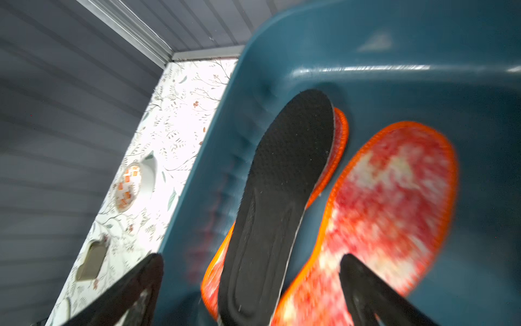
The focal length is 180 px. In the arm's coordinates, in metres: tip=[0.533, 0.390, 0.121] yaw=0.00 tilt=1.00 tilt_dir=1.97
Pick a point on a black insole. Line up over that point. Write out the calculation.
Black insole: at (282, 183)
Going straight down, the gripper lands at: (305, 258)
Offset right in the image ≈ -0.010 m
Offset up in the image ≈ 0.062 m
Image right, in the arm's axes = (cos(yaw), sin(yaw)) = (cos(0.00), sin(0.00)) = (1.000, 0.000)
Image up, in the arm's axes = (-sin(yaw), cos(yaw)) = (0.000, 1.000)
Move = offset right * image right + offset up * image up = -0.010 * (1.000, 0.000) + 0.062 * (0.000, 1.000) = (-0.010, 0.062) m
Target = tip + move = (0.533, 0.390) + (-0.010, 0.062) = (0.523, 0.452) m
Length of the move = sqrt((-0.010)^2 + 0.062^2) = 0.063 m
Lined up already (within 0.02 m)? 0.063 >= 0.02, so no
